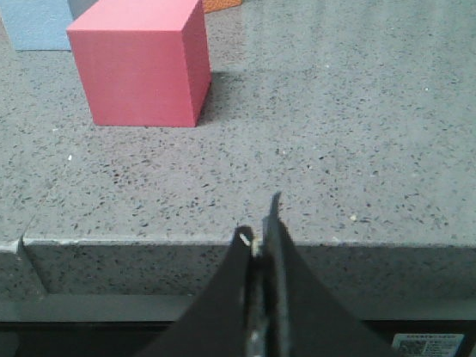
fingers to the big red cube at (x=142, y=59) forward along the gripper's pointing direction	5.1 inches
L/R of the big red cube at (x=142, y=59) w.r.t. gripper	Left
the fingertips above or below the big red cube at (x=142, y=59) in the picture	Below
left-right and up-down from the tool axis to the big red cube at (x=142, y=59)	Left by 2.5 inches, up by 1.3 inches
